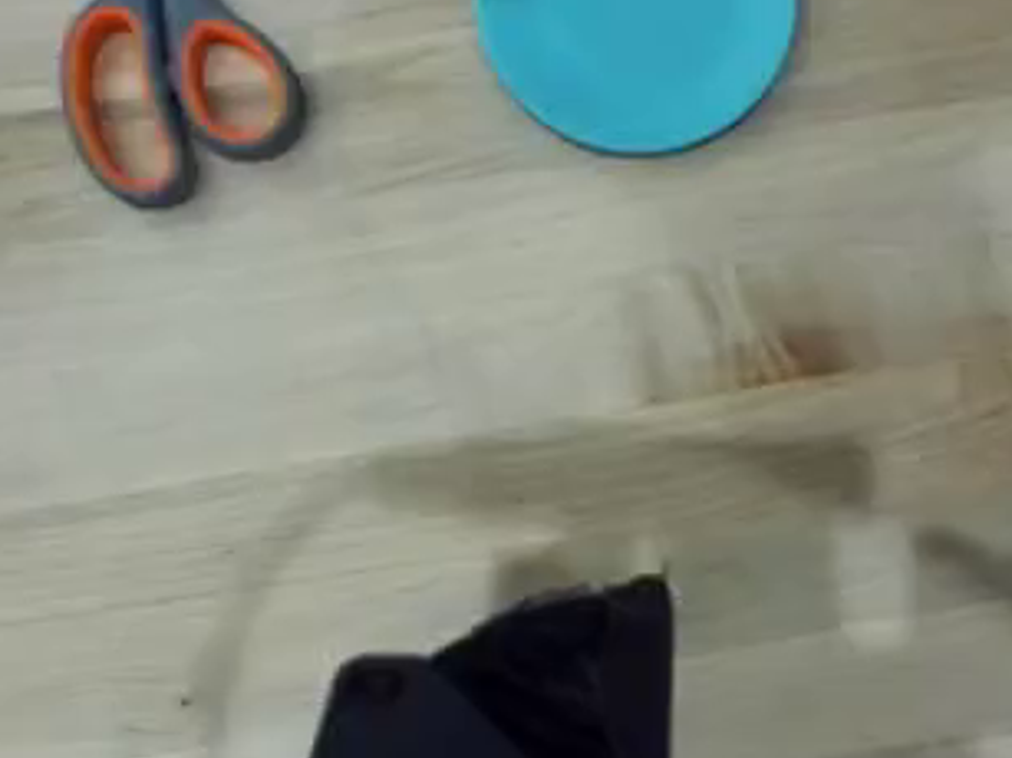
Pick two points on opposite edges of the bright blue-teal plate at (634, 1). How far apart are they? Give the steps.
Actual size ≈ 11.0 cm
Edge pixels: (482, 34), (792, 34)
Apparent size = 792 - 482 = 310 px
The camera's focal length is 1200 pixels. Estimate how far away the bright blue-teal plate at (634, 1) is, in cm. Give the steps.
Depth = focal length × actual size / apparent size = 1200 × 11.0 / 310 = 42.6 cm
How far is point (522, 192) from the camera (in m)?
0.431
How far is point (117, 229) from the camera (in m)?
0.421
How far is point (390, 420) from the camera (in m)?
0.426
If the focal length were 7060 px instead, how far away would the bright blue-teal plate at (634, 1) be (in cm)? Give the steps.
Depth = focal length × actual size / apparent size = 7060 × 11.0 / 310 = 250.5 cm
